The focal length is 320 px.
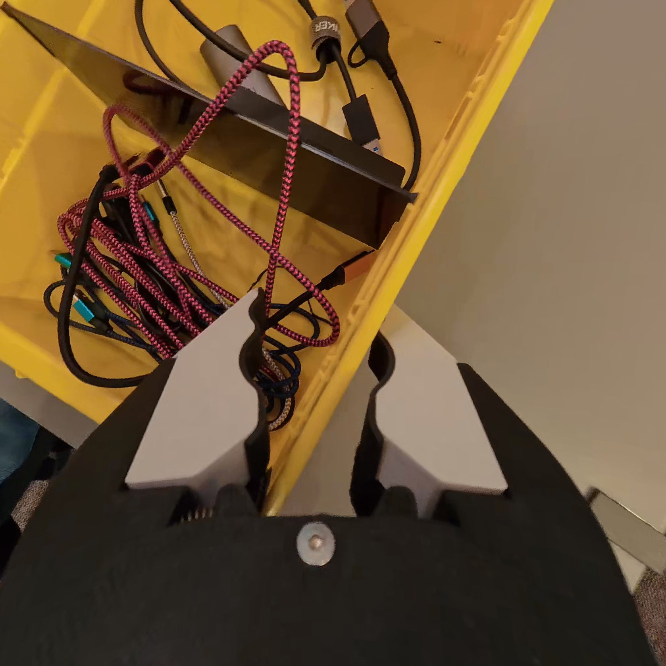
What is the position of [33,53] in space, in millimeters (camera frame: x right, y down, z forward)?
(-144, -134, 141)

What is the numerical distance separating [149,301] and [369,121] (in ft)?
0.524

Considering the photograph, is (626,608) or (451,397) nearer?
(626,608)

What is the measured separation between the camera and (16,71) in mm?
139

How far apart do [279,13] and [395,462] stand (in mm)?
255

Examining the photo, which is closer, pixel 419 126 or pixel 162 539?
pixel 162 539

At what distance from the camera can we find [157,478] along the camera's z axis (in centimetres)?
6.1

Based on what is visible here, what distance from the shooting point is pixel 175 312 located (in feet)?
0.530

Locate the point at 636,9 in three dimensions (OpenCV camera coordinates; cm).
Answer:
(17.5, -18.8, 19.1)

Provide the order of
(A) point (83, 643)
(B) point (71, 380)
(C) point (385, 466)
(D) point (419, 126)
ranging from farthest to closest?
(D) point (419, 126) > (B) point (71, 380) > (C) point (385, 466) > (A) point (83, 643)

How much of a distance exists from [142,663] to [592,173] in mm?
262

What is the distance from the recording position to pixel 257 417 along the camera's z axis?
0.074m

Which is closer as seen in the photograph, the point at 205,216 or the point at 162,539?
the point at 162,539

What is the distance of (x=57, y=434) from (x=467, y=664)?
255 mm

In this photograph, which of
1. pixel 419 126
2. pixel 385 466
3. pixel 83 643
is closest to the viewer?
pixel 83 643

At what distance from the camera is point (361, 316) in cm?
10.6

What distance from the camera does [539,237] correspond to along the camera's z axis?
7.44 inches

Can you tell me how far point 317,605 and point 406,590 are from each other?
13 mm

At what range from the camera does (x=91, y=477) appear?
0.060 meters

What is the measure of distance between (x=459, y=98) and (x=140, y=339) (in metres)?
0.231

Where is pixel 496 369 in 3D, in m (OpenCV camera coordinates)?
(0.091, 0.020, 0.187)

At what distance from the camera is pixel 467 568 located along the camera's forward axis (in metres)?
0.049

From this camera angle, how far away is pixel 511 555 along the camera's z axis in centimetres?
5.5
